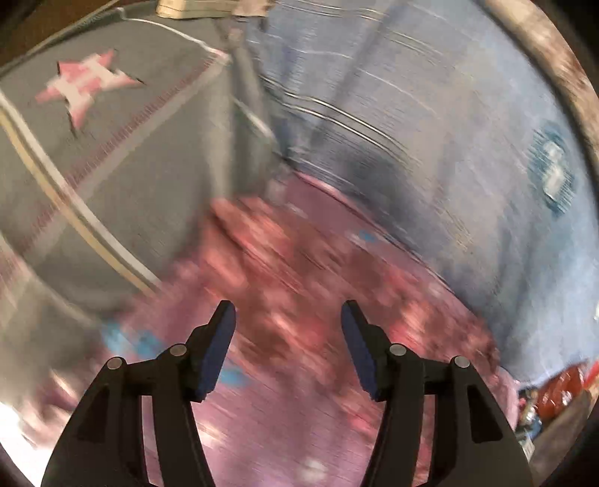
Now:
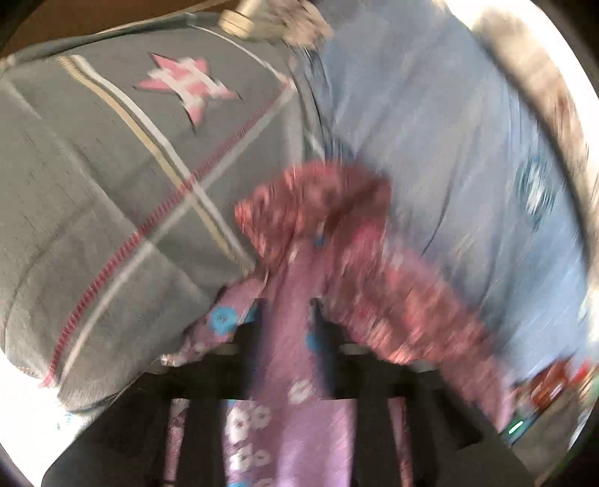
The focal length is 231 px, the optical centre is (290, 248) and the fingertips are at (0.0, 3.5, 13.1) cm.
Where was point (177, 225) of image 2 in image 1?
[53, 243]
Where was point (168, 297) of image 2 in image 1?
[46, 320]
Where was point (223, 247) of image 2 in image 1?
[113, 265]
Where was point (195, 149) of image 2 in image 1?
[74, 155]
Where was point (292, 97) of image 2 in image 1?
[222, 69]
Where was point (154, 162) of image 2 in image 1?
[31, 178]
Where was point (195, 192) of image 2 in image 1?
[73, 204]
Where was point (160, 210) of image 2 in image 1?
[38, 230]
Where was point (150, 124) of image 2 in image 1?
[32, 140]
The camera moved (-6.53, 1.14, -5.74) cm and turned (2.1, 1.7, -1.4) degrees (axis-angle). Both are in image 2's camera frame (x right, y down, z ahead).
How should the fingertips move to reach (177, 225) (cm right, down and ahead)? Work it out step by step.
Match in image 1: (53, 243)
Lens distortion: too large to triangulate
Estimated depth ≈ 13.2 cm
Right of the camera ≈ -7.1 cm
Down from the camera ≈ -1.4 cm
From the fingertips = (right, down, depth) − fingertips = (-7.1, -1.4, 13.2) − (0.0, 3.5, 13.1) = (-7.1, -4.9, 0.1) cm
If I closed now, would that point be between the fingertips? no
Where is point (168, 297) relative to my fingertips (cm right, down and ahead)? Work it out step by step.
Match in image 1: (46, 320)
Lens distortion: too large to triangulate
Estimated depth ≈ 12.9 cm
Right of the camera ≈ -7.7 cm
Down from the camera ≈ 3.1 cm
From the fingertips = (right, down, depth) − fingertips = (-7.7, 3.1, 12.9) − (0.0, 3.5, 13.1) = (-7.7, -0.4, -0.2) cm
If I closed now, would that point be between the fingertips? no
